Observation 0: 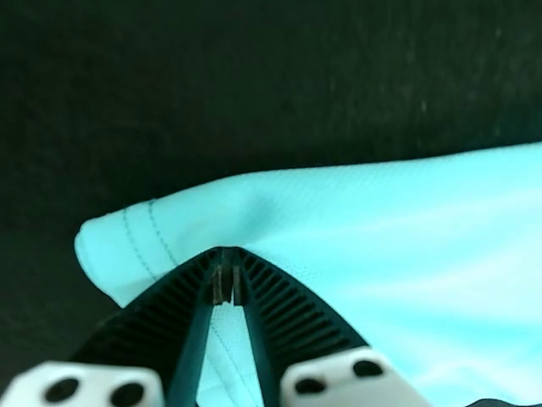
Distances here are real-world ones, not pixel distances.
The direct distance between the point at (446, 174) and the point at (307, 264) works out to 54 millimeters.
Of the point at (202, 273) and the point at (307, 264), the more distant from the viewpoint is the point at (307, 264).
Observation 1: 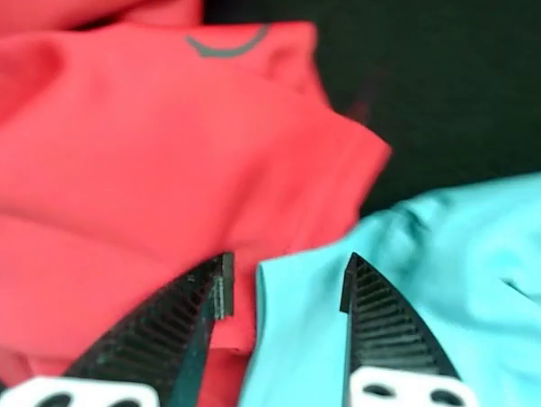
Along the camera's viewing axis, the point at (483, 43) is 132 millimeters out.
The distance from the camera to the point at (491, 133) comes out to 136 millimeters.
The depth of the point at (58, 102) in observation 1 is 116 millimeters.
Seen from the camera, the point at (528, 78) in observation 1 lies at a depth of 134 millimeters.
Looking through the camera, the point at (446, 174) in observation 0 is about 124 millimeters away.
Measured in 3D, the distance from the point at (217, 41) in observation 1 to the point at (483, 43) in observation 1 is 85 millimeters.
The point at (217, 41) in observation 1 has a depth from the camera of 128 millimeters.
